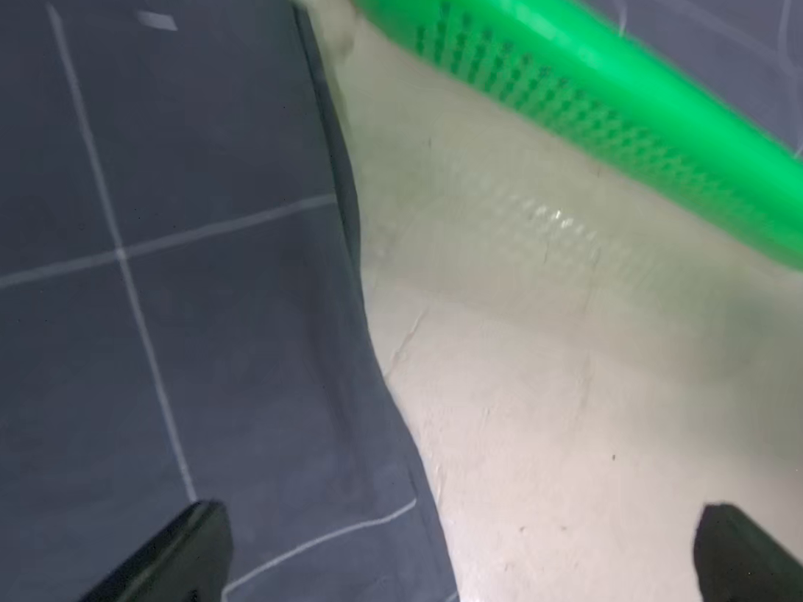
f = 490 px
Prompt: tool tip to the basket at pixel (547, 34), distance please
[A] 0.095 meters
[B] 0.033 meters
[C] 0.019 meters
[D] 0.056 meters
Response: A

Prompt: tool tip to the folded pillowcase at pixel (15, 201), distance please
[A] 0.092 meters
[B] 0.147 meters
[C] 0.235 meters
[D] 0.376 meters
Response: B

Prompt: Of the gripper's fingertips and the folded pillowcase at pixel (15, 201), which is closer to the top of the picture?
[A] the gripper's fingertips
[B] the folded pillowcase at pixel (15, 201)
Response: B

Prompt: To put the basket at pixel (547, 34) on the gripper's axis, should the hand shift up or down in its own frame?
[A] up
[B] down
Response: A

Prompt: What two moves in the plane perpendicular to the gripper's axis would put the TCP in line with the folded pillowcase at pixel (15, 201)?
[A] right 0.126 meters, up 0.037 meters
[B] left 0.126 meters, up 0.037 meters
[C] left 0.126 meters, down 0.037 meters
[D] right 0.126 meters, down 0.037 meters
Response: B

